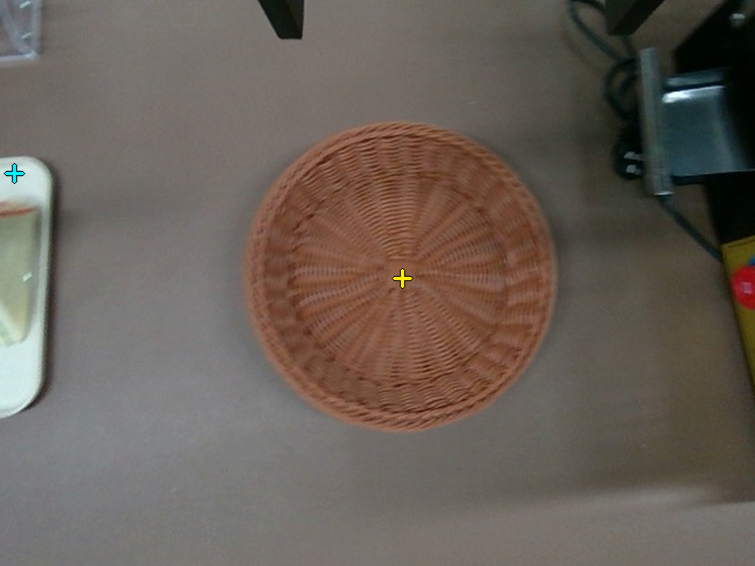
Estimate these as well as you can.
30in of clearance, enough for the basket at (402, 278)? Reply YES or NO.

YES.

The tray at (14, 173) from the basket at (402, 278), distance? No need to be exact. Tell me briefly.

Estimated: 17in.

